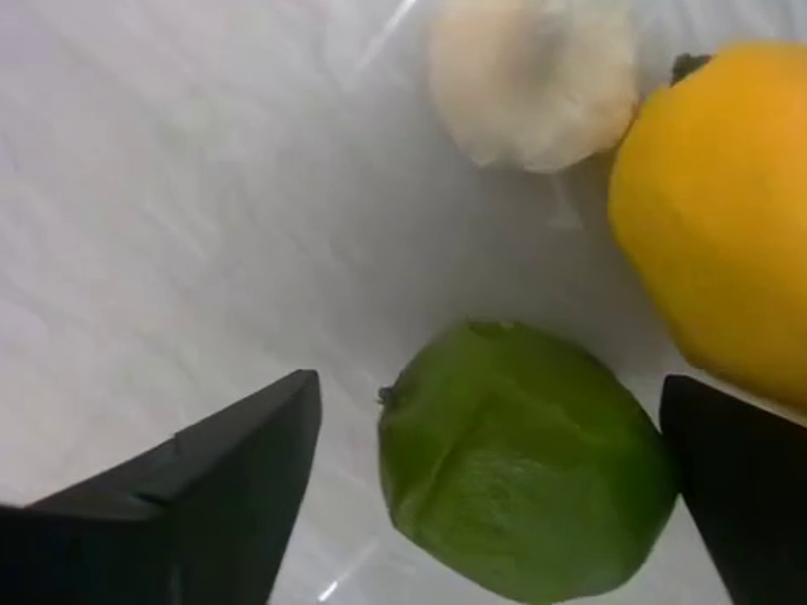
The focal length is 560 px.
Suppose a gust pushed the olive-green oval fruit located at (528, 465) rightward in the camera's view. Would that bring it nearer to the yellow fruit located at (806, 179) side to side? yes
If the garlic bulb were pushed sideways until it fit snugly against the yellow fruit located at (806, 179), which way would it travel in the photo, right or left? right
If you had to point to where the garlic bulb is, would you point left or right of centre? right
